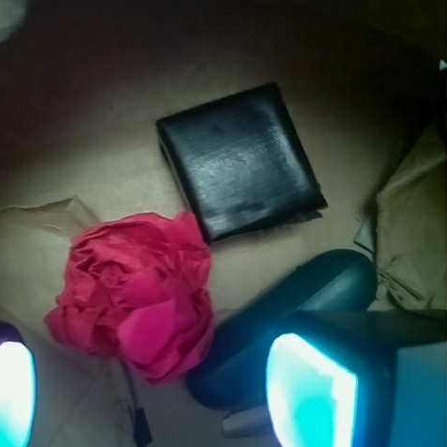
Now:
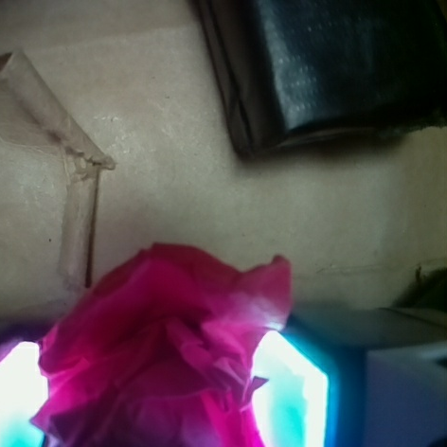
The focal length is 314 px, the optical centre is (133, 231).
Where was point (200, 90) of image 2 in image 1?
[173, 203]
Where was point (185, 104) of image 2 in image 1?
[165, 212]
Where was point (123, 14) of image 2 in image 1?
[128, 165]
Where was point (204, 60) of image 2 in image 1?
[174, 187]
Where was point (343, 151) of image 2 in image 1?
[262, 231]
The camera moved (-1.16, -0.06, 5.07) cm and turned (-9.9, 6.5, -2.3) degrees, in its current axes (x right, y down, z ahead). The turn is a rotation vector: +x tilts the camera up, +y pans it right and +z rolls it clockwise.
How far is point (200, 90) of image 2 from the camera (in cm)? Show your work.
Same point in image 1: (173, 203)
Lens distortion: small
Corrected for the turn = (173, 203) rotated by (9.9, -6.5, 2.3) degrees = (140, 148)
Disparity in x = 140 − 200 = -60 px
Pixels from centre = 140 − 133 = 7 px
Depth = (focal length × move right − pixels from centre × move ahead) / disparity = (314 × (-1.16) − 7 × 5.07) / (-60) = (-364.24 − 35.49) / (-60) = -399.73 / (-60) = 6.7 cm
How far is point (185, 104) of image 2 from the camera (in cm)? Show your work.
Same point in image 1: (165, 212)
Lens distortion: small
Corrected for the turn = (165, 212) rotated by (9.9, -6.5, 2.3) degrees = (131, 157)
Disparity in x = 131 − 185 = -54 px
Pixels from centre = 131 − 133 = -2 px
Depth = (focal length × move right − pixels from centre × move ahead) / disparity = (314 × (-1.16) − (-2) × 5.07) / (-54) = (-364.24 − (-10.14)) / (-54) = -354.1 / (-54) = 6.6 cm
